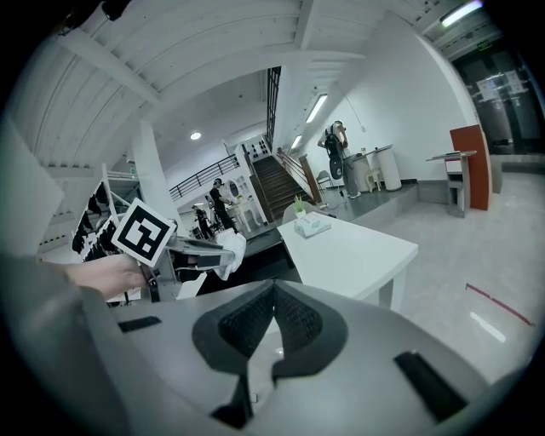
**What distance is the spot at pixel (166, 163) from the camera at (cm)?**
approx. 590 cm

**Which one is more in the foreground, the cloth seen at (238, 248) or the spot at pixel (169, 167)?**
the cloth seen at (238, 248)

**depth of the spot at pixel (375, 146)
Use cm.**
approx. 208 cm

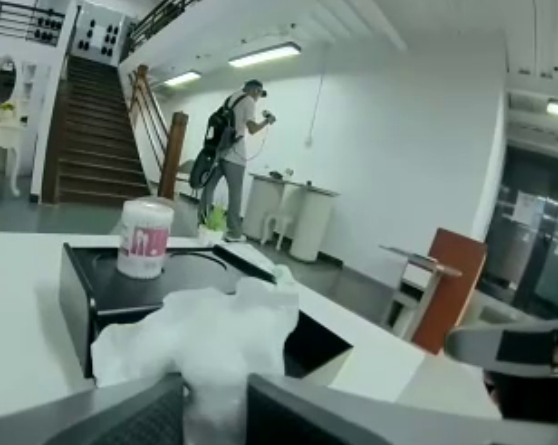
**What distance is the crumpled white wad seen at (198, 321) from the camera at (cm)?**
approx. 10 cm

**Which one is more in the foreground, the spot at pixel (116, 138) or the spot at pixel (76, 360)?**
the spot at pixel (76, 360)

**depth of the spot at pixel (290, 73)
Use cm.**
approx. 367 cm

